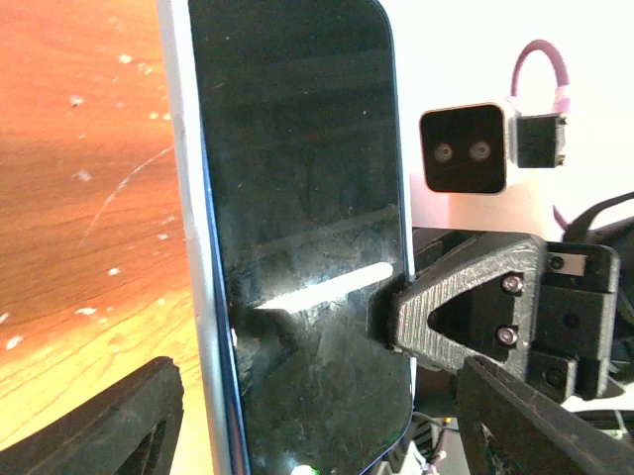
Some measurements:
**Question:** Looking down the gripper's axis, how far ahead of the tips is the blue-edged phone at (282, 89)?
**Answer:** That'd be 1.3 in.

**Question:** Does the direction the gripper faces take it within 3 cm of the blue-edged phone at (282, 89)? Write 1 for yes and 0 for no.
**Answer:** 0

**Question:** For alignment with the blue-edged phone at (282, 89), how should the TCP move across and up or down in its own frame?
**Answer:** You'd move 0.4 in to the left and 2.6 in up.

